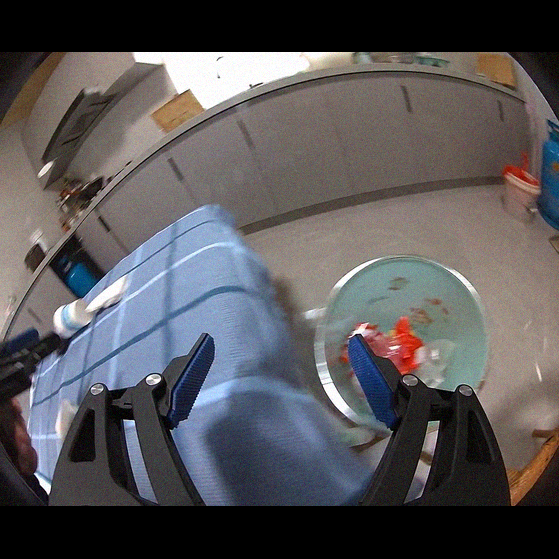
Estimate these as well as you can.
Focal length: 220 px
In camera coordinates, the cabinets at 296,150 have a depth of 92 cm.
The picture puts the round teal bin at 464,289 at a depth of 20 cm.
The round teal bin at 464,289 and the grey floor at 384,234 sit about 79 cm from each other.
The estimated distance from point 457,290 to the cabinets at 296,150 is 98 cm.
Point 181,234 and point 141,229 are 123 cm apart.
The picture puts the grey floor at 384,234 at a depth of 91 cm.
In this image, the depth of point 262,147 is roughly 91 cm.
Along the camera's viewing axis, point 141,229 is 127 cm out.
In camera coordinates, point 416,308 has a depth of 31 cm.
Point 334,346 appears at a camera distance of 30 cm.
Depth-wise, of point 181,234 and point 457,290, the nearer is point 457,290.
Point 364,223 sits 100 cm from the camera.
